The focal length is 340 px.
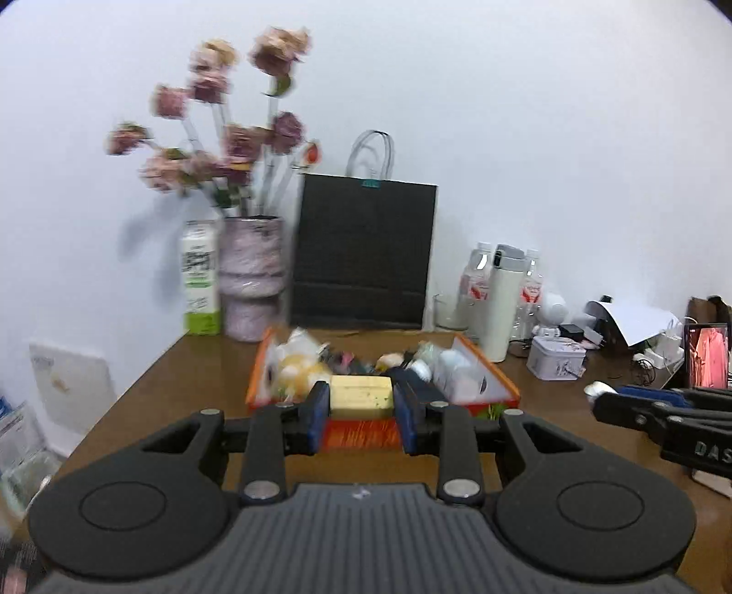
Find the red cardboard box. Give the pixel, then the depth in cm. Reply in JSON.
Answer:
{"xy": [359, 432], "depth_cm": 35.4}

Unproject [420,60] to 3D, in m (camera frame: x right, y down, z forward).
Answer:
(0.118, -0.523, 0.585)

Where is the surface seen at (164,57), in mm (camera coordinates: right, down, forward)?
(-474, -586, 538)

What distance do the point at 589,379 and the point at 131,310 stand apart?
1.061 m

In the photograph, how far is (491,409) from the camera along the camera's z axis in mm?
376

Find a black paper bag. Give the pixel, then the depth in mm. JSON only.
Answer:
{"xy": [364, 256], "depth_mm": 606}

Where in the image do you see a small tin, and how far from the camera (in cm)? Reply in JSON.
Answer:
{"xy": [556, 363], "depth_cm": 56.1}

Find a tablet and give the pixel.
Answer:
[707,354]

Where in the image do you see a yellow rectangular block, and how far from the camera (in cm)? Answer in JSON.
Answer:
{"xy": [362, 396], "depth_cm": 13.9}

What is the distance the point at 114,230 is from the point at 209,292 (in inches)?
13.82

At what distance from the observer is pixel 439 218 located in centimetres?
69.2

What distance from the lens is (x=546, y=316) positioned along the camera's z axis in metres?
0.708

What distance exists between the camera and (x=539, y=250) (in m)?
0.718

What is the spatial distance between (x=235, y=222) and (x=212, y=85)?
0.817 ft

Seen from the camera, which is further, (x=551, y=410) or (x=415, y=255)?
(x=415, y=255)

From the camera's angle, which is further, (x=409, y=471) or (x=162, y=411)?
(x=162, y=411)

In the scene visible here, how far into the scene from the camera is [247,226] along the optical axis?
56.0 centimetres

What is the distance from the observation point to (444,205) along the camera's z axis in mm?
684

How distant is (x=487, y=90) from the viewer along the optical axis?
0.606m

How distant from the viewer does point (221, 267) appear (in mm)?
597

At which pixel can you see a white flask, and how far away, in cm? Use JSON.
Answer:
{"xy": [503, 302], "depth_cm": 60.4}

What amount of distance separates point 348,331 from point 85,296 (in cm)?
74.3

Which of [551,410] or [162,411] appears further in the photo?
[551,410]
